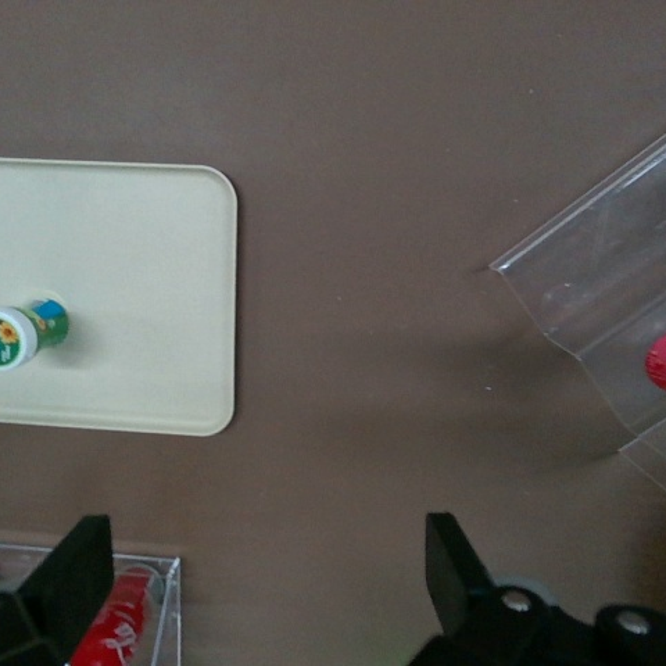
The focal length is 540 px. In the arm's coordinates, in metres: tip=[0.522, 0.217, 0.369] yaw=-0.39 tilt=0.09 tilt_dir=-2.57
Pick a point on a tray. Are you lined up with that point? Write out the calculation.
Tray: at (132, 251)
Spot straight below the gripper: (317, 308)
Gap right in the image ~ -0.180 m
Gap up in the image ~ 0.059 m
Image right, in the arm's axes = (cos(yaw), sin(yaw)) = (cos(-0.39), sin(-0.39)) = (0.925, -0.380)
Image up, in the arm's axes = (-sin(yaw), cos(yaw)) = (0.380, 0.925)
Move = gap right * image right + gap up * image up = -0.180 * (0.925, -0.380) + 0.059 * (0.380, 0.925) = (-0.144, 0.123) m
Target = tip + move = (0.522, 0.217) + (-0.144, 0.123) = (0.378, 0.340) m
Length of the move = sqrt((-0.144)**2 + 0.123**2) = 0.189 m
Lined up (within 0.02 m)? 0.189 >= 0.02, so no
